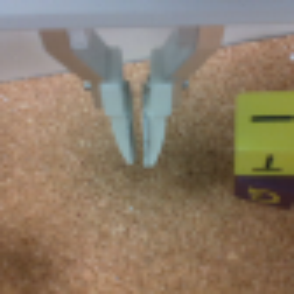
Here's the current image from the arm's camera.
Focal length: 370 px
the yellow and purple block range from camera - 18.2 centimetres
